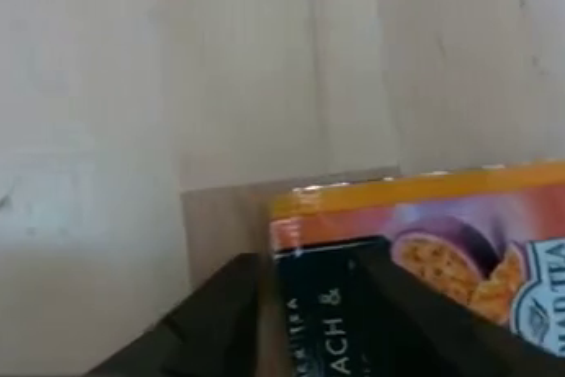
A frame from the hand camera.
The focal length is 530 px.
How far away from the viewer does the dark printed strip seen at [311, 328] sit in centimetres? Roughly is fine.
9
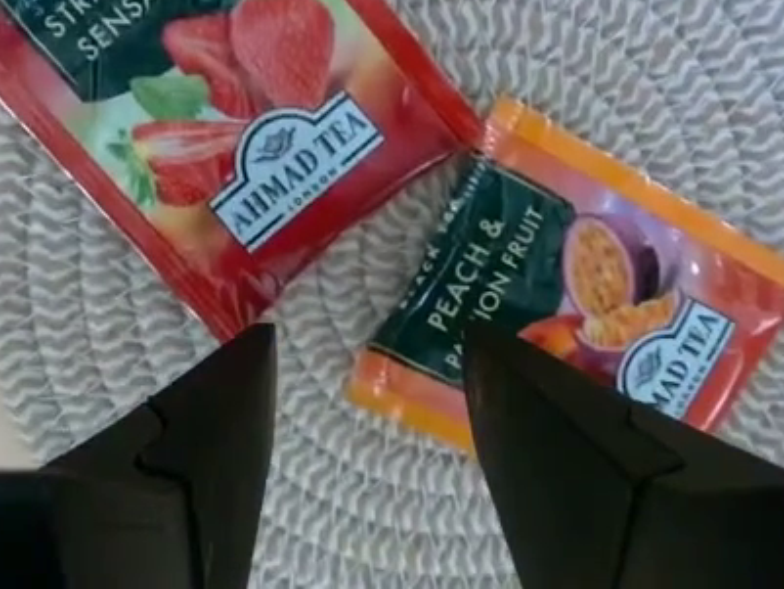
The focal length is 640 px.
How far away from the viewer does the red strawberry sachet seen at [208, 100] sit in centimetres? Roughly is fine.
11
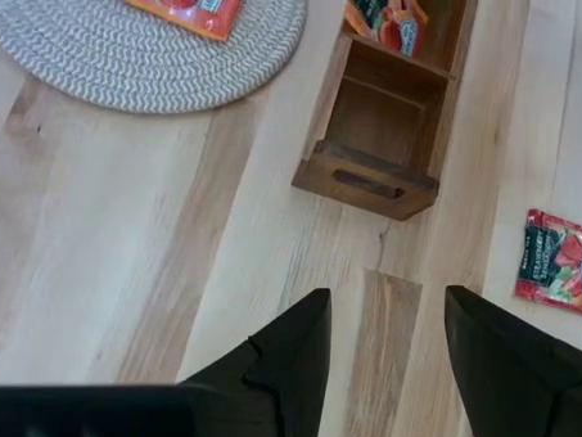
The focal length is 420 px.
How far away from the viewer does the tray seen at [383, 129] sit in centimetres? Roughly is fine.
28
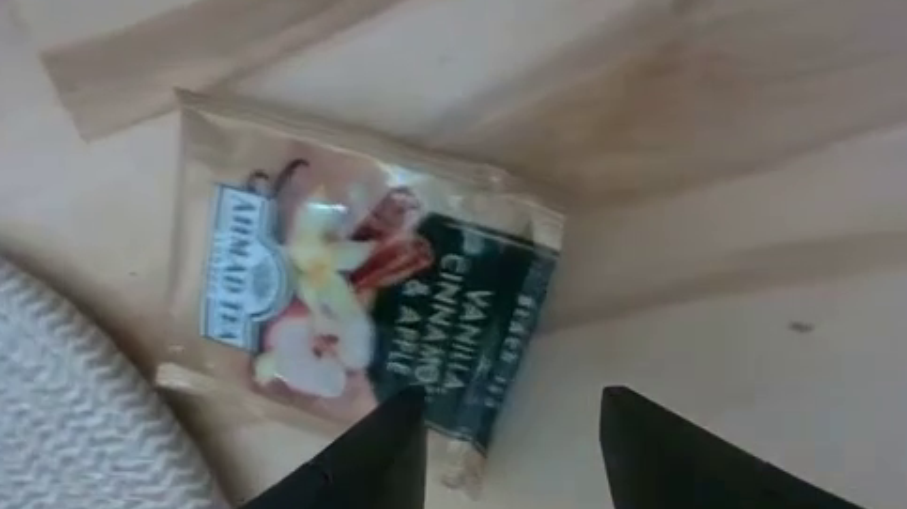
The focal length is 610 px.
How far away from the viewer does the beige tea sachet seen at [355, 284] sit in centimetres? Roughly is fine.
12
